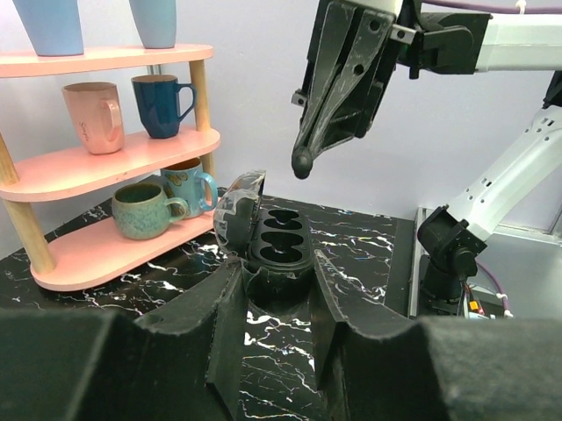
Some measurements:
Looking through the camera, pixel (x=63, y=216) is about 76.5 cm away.
From where the picture was taken, pixel (x=331, y=204) is about 92.8 cm away.
Pixel (x=331, y=204) lies at a distance from pixel (x=168, y=157) of about 47.2 cm.
The distance from the camera to pixel (x=63, y=267) is 59.2 cm.
Relative to the camera, pixel (x=268, y=70) sits at a depth of 81.3 cm.
Pixel (x=308, y=259) sits 12.2 cm from the camera.
